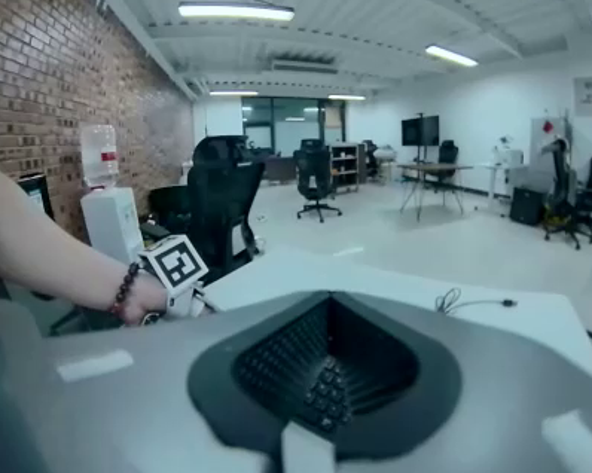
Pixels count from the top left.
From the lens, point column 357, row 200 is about 3.69 m away.
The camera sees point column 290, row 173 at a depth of 4.84 m.
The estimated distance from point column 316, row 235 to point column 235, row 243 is 1.43 m.
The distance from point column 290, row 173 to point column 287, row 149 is 0.56 m.
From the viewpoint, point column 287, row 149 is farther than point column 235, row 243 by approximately 3.23 m.
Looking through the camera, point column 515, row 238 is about 1.79 m away.
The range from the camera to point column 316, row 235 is 2.57 m.
